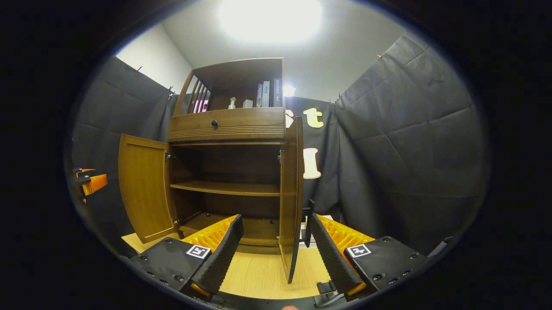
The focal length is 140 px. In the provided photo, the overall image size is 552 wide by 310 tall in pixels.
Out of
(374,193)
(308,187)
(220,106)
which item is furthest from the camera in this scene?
(308,187)

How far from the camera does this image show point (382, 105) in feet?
1.94

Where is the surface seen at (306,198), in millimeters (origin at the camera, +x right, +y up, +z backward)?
(256, -396, -1124)

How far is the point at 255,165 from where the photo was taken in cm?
82.1

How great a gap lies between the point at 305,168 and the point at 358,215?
620mm

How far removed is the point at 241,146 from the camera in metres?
0.59

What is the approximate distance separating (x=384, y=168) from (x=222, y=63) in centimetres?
118.1

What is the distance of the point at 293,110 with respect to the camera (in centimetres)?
132.3

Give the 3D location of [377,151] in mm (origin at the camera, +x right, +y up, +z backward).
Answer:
(609, 45, -671)

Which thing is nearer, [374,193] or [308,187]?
[374,193]

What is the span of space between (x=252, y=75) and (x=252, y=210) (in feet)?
3.23

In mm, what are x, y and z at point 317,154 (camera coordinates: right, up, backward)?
(361, 40, -1191)

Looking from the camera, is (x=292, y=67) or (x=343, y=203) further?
(x=292, y=67)

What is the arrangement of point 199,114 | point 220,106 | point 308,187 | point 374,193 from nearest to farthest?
point 199,114 < point 374,193 < point 220,106 < point 308,187

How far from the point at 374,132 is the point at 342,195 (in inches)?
24.01

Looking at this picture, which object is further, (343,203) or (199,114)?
(343,203)

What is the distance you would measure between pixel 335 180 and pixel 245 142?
938 mm

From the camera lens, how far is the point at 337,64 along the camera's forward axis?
1.17 m

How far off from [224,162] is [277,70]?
73.3 centimetres

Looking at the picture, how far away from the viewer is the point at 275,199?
2.652ft

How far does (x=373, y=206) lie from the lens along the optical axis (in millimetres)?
681

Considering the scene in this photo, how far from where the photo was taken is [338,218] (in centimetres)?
98.9

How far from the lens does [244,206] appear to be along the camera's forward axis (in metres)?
0.82
